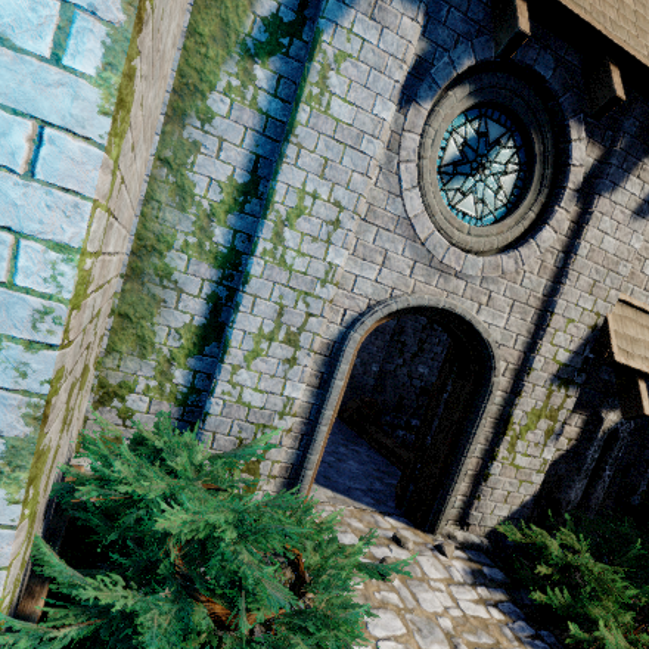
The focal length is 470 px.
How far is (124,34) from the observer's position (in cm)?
174

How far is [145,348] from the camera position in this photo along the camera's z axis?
469cm

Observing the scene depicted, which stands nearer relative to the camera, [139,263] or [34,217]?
[34,217]

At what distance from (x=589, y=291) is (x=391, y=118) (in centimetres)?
340

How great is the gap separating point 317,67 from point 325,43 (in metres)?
0.21

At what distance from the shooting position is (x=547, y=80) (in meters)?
5.73

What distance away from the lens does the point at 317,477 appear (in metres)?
6.80

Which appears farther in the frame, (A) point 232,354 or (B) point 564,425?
(B) point 564,425

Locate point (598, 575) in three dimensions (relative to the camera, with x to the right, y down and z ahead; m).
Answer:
(3.14, 2.91, 5.25)

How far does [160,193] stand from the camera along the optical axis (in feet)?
15.0

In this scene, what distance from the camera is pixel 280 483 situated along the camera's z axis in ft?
17.4

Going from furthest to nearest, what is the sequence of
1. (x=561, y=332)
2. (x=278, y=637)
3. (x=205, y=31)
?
(x=561, y=332) > (x=205, y=31) > (x=278, y=637)

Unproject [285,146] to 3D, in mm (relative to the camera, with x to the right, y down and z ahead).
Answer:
(-388, -1661, 4740)

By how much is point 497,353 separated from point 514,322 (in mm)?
485

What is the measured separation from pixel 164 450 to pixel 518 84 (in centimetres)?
544

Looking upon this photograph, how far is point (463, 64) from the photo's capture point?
5341 mm

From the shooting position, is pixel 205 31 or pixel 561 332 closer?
pixel 205 31

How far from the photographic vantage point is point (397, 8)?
4.94 meters

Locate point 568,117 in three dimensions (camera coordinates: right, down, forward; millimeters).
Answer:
(2782, -2323, 5887)

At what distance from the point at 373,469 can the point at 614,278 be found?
4573mm

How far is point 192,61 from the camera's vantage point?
455 cm

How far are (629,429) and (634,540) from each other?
157cm

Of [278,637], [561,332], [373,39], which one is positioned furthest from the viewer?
[561,332]
